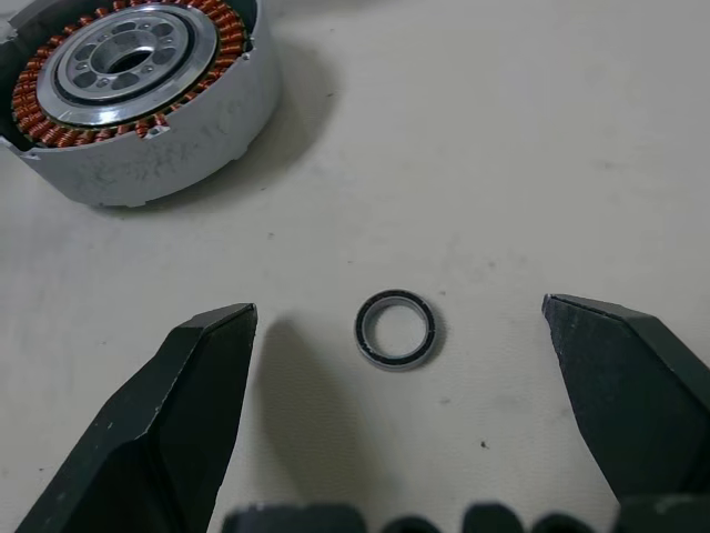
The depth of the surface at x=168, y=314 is 0.12 metres.
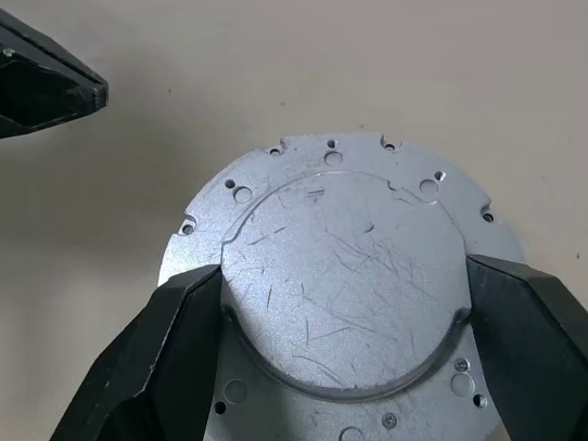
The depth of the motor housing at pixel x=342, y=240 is 0.10 metres.
